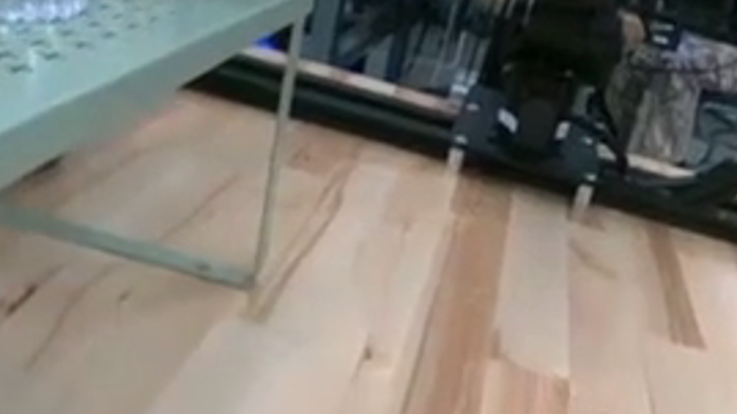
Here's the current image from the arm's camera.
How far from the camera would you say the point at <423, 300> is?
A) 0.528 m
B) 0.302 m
A
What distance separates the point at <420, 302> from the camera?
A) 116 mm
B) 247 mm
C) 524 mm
C
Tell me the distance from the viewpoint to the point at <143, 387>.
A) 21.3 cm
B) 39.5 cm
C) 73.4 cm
B
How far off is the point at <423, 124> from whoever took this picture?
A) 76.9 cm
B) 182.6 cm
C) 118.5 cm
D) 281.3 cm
A
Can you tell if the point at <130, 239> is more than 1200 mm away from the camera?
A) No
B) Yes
A
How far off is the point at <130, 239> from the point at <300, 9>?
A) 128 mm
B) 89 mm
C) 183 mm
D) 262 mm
C
